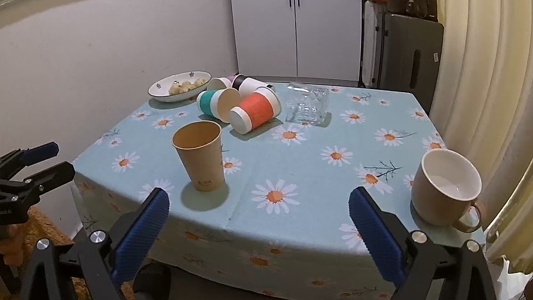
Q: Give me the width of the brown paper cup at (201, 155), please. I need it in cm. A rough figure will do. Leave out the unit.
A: 6
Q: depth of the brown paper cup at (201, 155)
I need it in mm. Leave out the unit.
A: 282
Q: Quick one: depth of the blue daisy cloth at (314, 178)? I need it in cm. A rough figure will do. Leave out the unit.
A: 33
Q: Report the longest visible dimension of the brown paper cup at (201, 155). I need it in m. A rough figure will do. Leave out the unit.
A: 0.10
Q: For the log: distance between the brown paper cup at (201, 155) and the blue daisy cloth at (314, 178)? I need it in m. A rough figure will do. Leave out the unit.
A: 0.17
